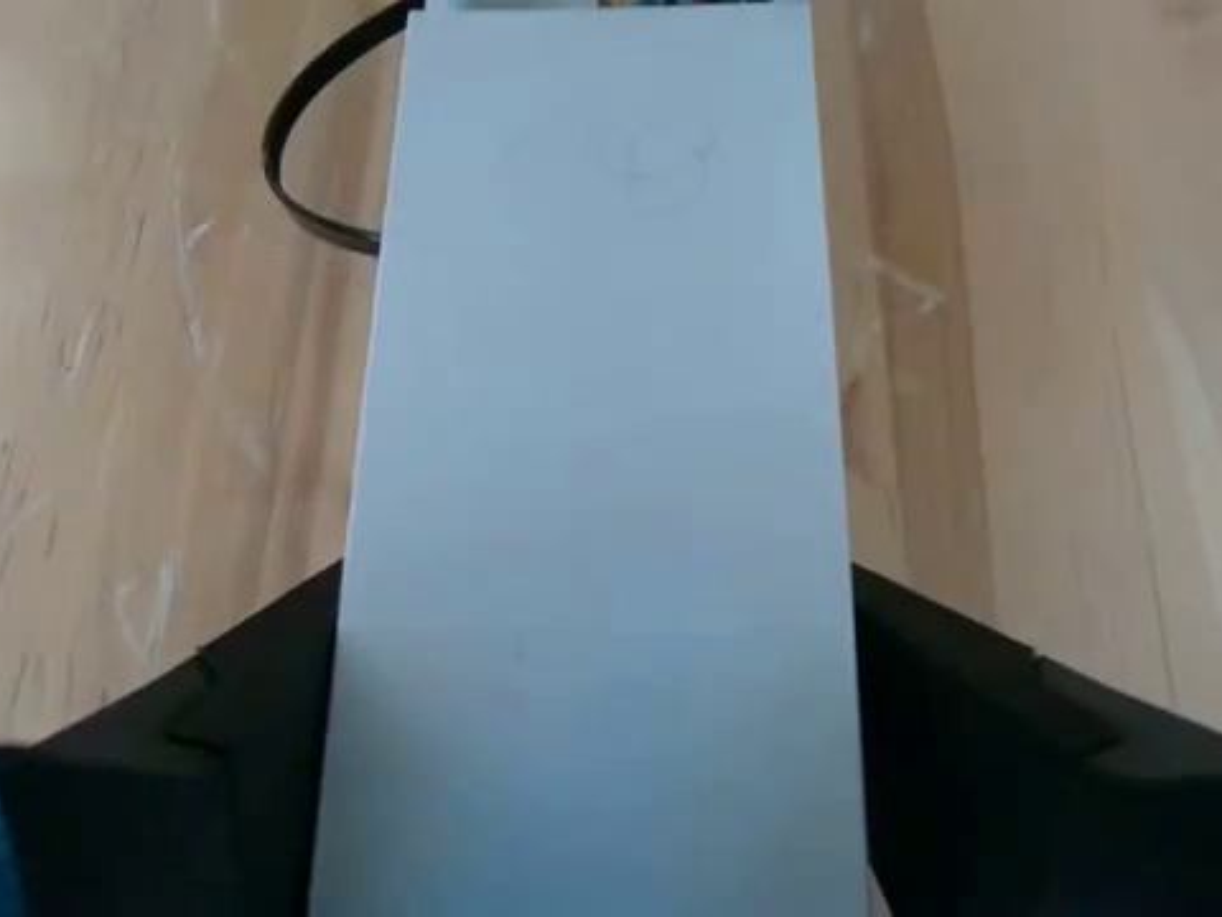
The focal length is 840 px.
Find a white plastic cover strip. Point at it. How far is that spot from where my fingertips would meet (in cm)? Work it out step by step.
Where the fingertips would meet: at (602, 602), depth ~ 10.9 cm
White plastic cover strip: at (594, 734), depth ~ 7.8 cm
Ahead = object depth - fingertip depth = 7.8 - 10.9 = -3.1 cm
Right of the fingertips ~ -0.4 cm
Down from the fingertips ~ 0.7 cm
Total distance = sqrt(ahead**2 + right**2 + down**2) = sqrt((-3.1)**2 + (-0.4)**2 + 0.7**2) = 3.2 cm
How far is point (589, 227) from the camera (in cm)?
9.1
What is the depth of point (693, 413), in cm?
8.6
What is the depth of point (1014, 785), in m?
0.068
